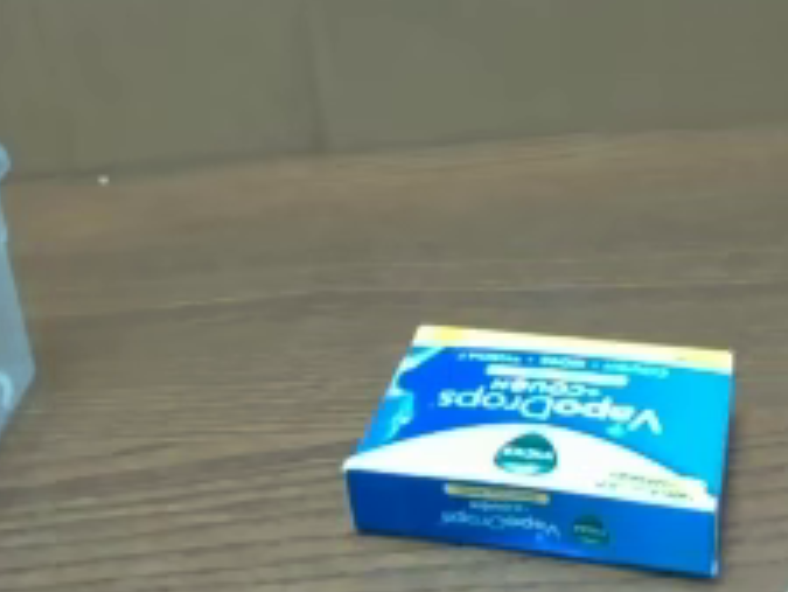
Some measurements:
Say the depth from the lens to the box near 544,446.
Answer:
roughly 35.5 cm
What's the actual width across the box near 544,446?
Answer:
roughly 11.2 cm
